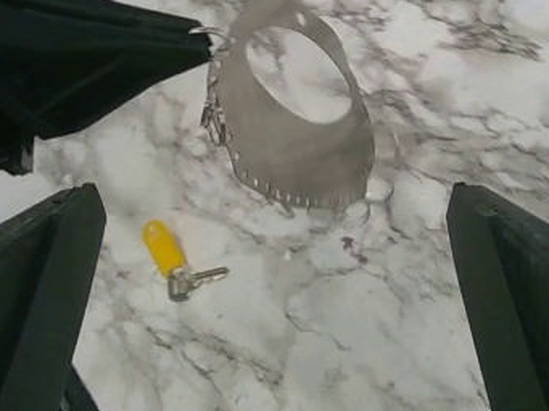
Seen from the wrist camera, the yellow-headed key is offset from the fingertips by 3.7in left.
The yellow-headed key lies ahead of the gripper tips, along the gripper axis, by 6.0in.
